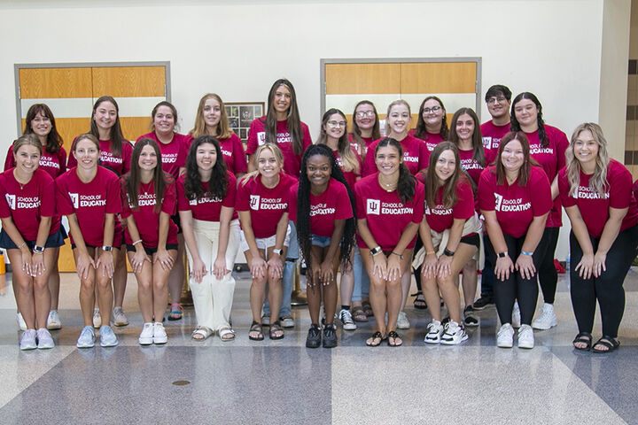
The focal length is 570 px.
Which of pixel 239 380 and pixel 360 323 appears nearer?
pixel 239 380

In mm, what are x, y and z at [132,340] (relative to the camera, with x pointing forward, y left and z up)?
(4051, 1327, -911)

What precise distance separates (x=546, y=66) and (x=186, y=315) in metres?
4.63

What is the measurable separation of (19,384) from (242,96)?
3984 mm

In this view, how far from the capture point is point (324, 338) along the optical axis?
382 centimetres

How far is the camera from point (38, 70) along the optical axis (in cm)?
640

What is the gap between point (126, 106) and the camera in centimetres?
643

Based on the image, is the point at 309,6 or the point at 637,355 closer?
the point at 637,355

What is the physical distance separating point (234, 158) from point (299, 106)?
6.08 ft

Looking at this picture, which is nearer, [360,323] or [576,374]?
[576,374]

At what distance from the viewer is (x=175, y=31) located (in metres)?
6.33

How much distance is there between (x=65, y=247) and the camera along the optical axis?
670 cm

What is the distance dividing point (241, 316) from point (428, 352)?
1.67m

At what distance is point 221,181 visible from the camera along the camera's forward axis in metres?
4.07

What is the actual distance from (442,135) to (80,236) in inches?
115

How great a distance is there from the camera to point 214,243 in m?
4.20

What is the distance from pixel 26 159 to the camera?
3.73 meters

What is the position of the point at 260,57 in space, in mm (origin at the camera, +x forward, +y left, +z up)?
(6340, 646, 1722)

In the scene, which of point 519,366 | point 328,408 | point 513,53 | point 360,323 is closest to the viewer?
point 328,408

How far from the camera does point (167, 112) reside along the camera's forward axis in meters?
4.59

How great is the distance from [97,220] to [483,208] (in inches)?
106

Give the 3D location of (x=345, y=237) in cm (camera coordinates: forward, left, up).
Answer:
(391, -18, -17)

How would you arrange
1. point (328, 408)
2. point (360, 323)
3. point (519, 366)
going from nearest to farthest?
1. point (328, 408)
2. point (519, 366)
3. point (360, 323)
